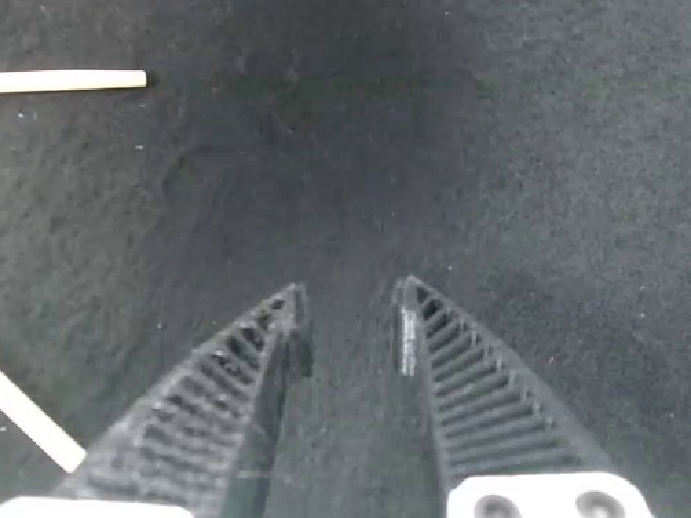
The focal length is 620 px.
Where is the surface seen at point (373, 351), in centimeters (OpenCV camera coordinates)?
(0.8, 2.5, 17.2)

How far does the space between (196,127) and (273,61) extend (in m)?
0.031

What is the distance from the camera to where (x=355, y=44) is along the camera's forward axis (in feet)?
0.616

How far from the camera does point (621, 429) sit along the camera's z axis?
6.56 inches

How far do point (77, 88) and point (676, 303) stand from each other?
0.183m

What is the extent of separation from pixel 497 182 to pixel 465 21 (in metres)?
0.052

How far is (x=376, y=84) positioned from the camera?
18.5 cm

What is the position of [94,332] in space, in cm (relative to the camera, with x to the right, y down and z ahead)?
(-6.9, 2.0, 17.5)

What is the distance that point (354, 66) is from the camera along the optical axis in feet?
0.612

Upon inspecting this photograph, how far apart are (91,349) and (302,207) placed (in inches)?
2.73

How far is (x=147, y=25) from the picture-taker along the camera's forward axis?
191 mm

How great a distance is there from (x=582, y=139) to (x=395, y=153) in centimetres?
5.5

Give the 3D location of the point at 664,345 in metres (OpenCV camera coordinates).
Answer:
(0.086, 0.023, 0.170)

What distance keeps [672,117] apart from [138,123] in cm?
15.8

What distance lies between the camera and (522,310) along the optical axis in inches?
6.79

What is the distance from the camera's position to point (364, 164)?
18.1 centimetres

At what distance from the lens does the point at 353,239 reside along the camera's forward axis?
0.178 meters

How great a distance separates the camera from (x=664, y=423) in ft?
0.546
